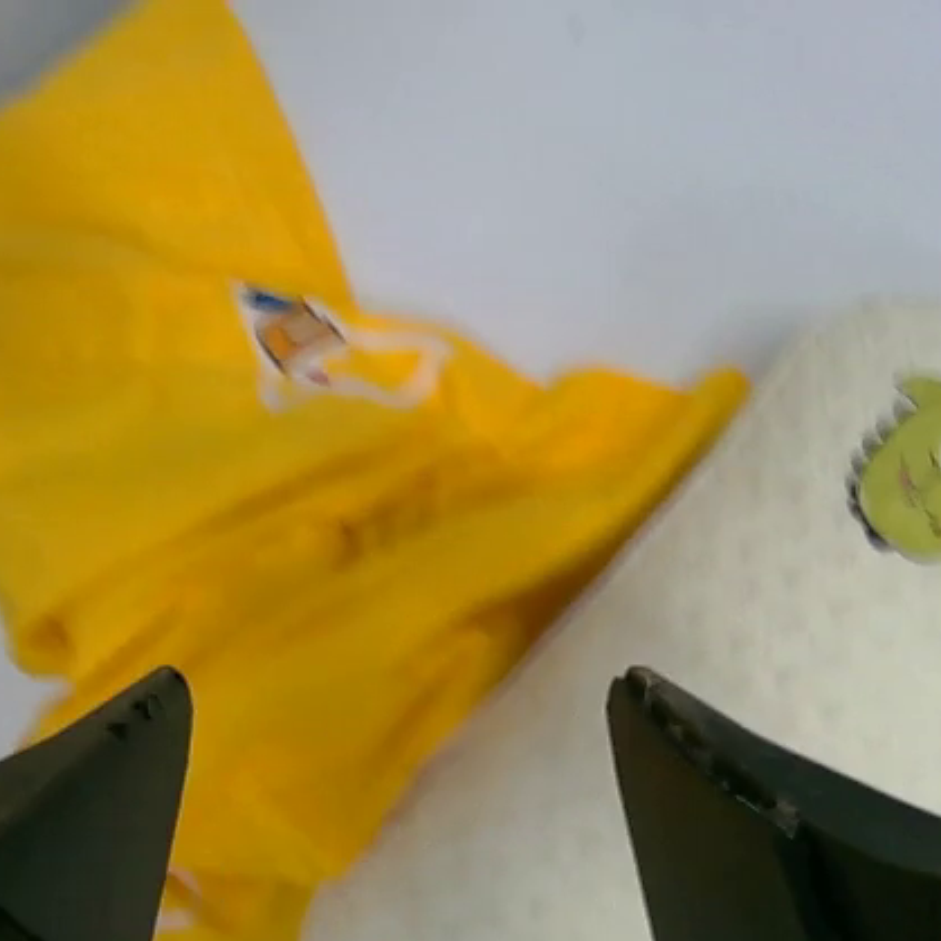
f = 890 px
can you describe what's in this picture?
two dark gripper fingers are over a crumpled yellow cloth with a small printed design, next to a speckled off-white fabric item with a green cartoon face on it.
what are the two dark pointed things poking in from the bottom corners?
the gripper's fingers
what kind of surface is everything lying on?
it's a plain, pale surface that looks white or light grey.
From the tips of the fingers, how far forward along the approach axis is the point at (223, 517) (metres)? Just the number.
0.188
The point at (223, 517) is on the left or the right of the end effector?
left
